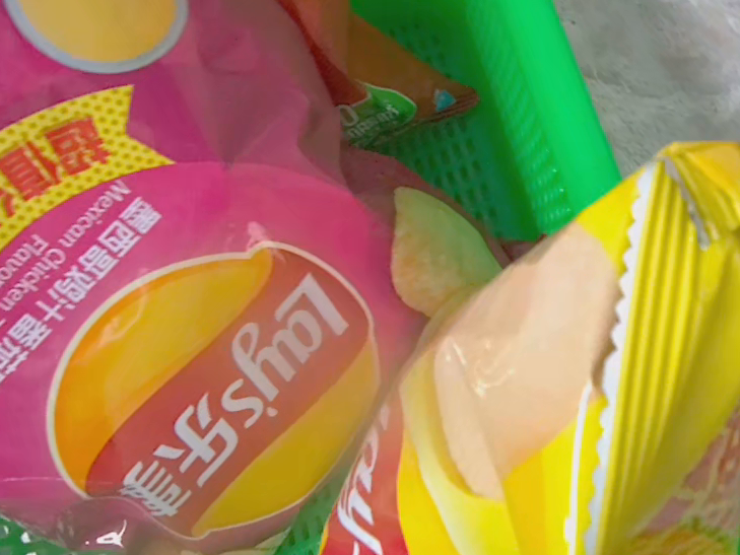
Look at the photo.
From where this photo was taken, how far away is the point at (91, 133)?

20.2 cm.

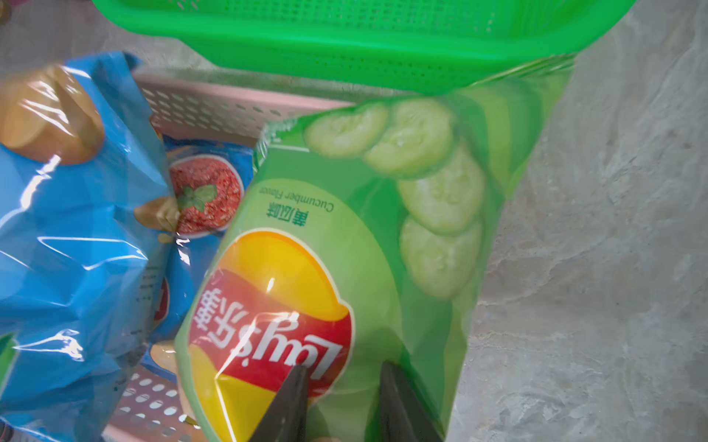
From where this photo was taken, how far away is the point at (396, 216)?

9.5 cm.

